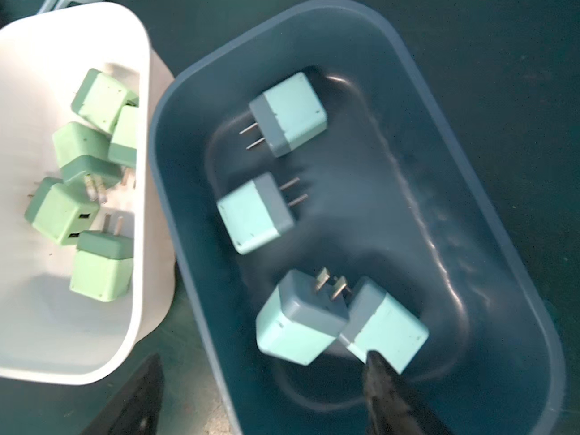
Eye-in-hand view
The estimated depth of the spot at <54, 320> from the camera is 0.24 m.
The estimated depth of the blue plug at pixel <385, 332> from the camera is 0.20 m.
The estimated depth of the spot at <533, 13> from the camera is 0.23 m.
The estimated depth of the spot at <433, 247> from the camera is 0.22 m.
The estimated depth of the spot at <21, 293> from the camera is 0.24 m.
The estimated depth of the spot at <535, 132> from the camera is 0.22 m.
